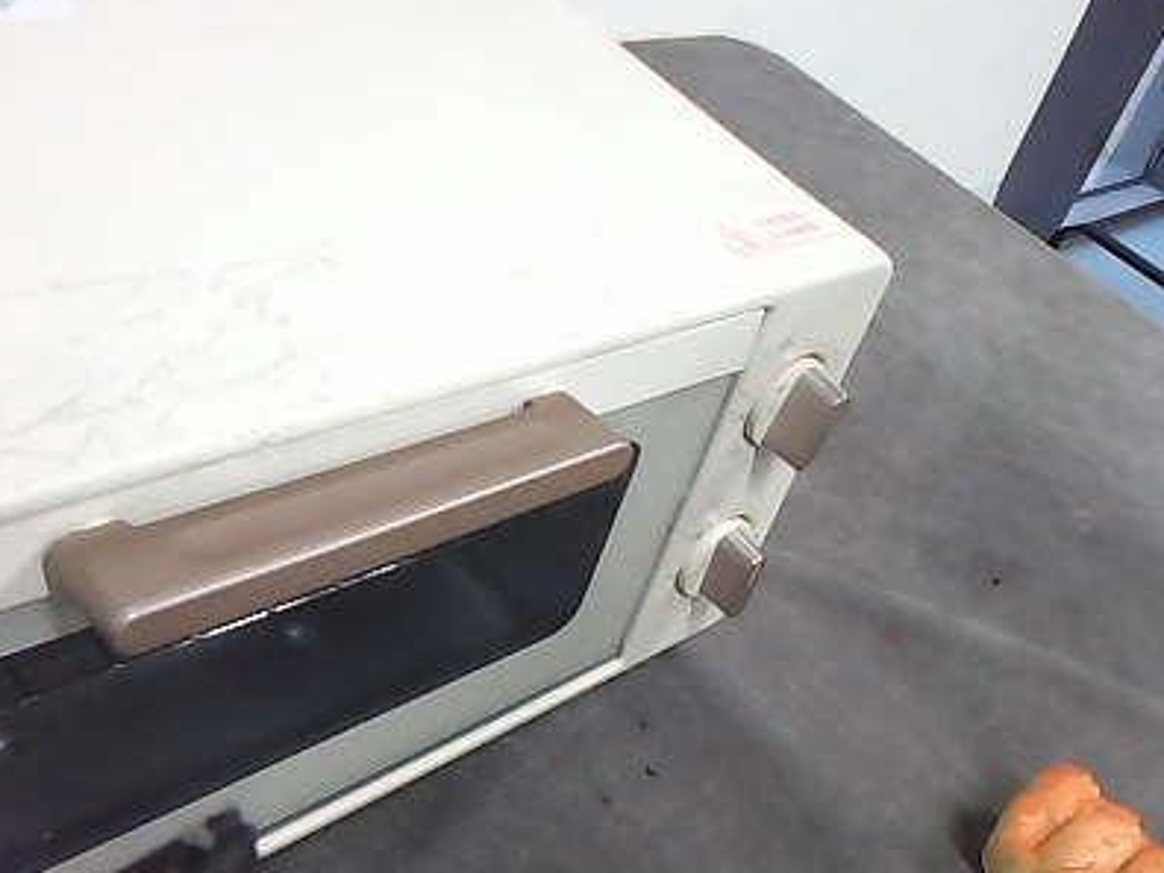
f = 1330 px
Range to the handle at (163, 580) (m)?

0.257 meters

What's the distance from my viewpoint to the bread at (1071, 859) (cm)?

50.4 centimeters

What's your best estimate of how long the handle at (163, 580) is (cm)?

13.3 centimeters

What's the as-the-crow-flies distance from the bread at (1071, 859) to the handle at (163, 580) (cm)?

36.3 centimeters

